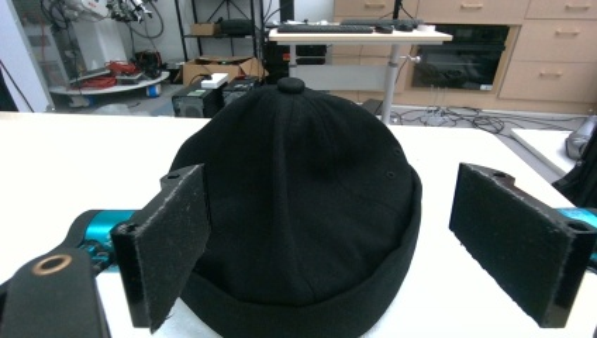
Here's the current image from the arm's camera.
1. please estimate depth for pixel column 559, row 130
about 214.1cm
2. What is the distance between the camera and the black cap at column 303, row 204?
about 17.3cm
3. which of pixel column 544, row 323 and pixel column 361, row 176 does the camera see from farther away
pixel column 361, row 176
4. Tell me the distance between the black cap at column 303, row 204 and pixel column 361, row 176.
about 5.5cm
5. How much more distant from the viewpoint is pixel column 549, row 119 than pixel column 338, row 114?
about 215.6cm
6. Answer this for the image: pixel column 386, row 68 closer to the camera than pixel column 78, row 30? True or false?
true
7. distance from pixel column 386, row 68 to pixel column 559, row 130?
about 140.8cm
